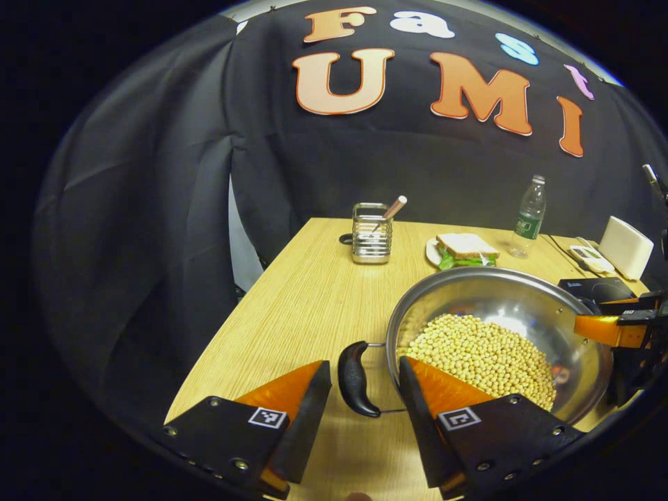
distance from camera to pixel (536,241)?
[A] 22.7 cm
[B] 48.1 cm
[B] 48.1 cm
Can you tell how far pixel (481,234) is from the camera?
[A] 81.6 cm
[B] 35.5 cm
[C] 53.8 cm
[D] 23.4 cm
[C] 53.8 cm
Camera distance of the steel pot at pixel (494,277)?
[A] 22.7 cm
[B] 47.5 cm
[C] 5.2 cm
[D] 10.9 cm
[A] 22.7 cm
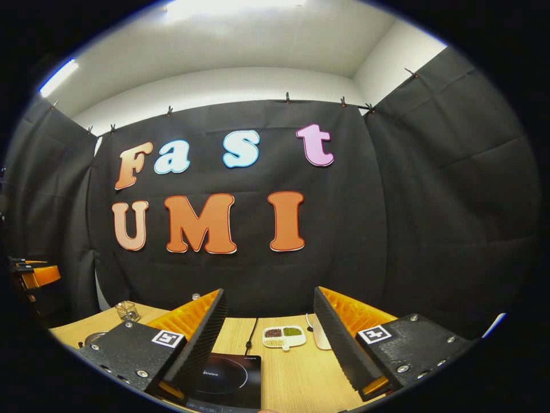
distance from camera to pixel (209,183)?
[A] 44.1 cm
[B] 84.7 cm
[B] 84.7 cm
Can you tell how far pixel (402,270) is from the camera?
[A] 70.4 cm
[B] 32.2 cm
[A] 70.4 cm
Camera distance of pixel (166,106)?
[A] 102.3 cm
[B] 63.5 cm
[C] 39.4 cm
[A] 102.3 cm
